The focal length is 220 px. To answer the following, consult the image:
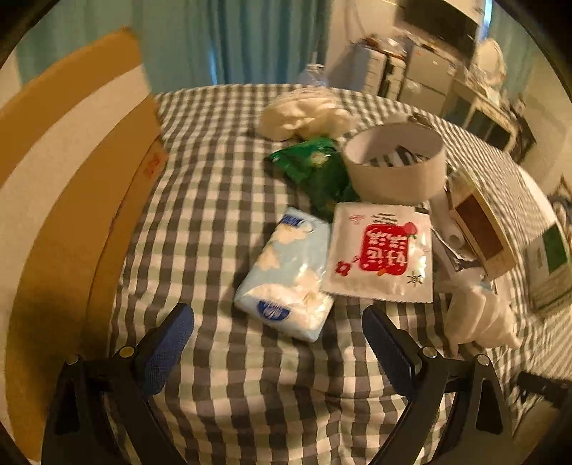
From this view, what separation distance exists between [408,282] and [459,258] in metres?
0.042

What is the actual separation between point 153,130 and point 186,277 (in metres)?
0.120

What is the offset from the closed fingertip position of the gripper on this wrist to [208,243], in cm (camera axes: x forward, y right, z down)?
(1.3, -4.8, -3.4)

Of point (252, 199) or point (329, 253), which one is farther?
point (252, 199)

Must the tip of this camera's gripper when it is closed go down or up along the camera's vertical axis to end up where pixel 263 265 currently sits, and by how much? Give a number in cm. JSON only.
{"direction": "up", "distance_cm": 2.3}

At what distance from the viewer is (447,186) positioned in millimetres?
138

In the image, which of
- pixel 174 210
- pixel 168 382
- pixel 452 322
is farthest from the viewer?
pixel 174 210

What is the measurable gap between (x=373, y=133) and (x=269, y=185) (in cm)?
9.9

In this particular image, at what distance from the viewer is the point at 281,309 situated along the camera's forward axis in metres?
0.105

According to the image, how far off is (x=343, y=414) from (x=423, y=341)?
0.073m

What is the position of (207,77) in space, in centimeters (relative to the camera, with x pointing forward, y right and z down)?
(127.5, -55.6, -127.9)

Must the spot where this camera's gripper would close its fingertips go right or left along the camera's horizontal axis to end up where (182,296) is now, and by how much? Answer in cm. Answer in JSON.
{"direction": "left", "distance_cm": 6.0}

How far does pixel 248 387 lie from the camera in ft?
0.313

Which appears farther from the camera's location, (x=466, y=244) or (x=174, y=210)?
(x=174, y=210)

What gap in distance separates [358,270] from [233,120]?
8.40 inches

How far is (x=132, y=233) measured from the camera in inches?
5.49

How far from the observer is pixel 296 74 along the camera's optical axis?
1.379m

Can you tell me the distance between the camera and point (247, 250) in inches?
5.62

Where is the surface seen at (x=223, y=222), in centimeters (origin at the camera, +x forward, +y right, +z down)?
(15.2, -4.0, -1.4)

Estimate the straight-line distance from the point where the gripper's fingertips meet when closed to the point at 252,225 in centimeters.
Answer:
5.5

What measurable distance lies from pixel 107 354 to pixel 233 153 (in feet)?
0.633

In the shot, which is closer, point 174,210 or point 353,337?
point 353,337

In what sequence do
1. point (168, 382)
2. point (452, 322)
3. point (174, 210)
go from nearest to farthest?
point (168, 382) < point (452, 322) < point (174, 210)

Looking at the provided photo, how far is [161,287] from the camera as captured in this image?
12.6 centimetres

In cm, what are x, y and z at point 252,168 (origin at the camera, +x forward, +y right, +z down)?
(18.1, -2.3, -6.4)

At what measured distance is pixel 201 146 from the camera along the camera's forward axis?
19.4 centimetres

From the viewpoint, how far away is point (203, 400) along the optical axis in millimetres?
86
